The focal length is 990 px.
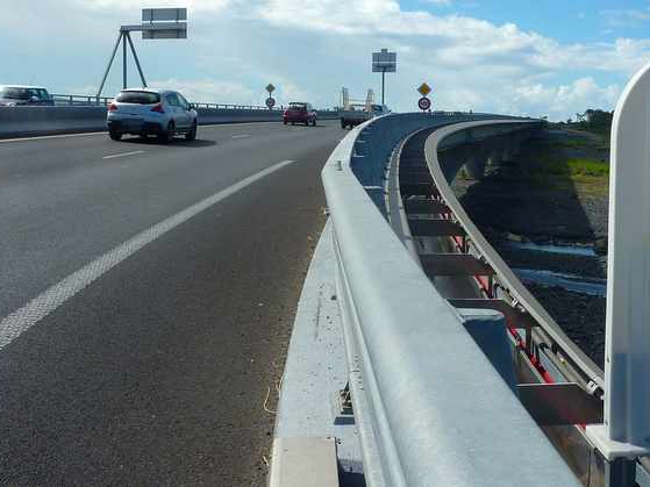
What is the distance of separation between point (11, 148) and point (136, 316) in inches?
632

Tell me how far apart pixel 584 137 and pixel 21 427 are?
60481 millimetres

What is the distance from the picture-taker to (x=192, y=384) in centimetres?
473

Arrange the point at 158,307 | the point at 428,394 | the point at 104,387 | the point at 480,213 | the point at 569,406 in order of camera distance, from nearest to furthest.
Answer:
1. the point at 428,394
2. the point at 569,406
3. the point at 104,387
4. the point at 158,307
5. the point at 480,213

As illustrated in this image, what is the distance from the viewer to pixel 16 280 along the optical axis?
692cm

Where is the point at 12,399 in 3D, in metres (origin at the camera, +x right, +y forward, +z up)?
(-1.37, 4.39, -0.68)

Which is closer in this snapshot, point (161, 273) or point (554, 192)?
point (161, 273)

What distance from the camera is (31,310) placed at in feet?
19.8

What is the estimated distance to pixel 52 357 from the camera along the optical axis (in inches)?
200

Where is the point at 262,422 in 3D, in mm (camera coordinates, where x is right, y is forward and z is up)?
(-265, 4194, -759)

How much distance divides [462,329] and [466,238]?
4389 millimetres

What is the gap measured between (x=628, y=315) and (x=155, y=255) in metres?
6.17

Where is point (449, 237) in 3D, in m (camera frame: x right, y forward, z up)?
(0.94, 7.39, 0.04)

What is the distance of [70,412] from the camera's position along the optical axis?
426 cm

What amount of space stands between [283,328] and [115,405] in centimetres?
172

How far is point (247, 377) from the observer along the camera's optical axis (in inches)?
192

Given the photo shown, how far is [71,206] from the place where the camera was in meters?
11.2

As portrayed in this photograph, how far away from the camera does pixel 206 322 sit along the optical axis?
236 inches

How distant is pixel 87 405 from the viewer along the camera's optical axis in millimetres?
4358

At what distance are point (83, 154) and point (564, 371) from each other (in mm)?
17630

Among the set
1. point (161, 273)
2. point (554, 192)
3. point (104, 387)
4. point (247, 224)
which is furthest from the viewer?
point (554, 192)

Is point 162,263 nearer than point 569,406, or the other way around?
point 569,406

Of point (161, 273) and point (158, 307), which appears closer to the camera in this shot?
point (158, 307)
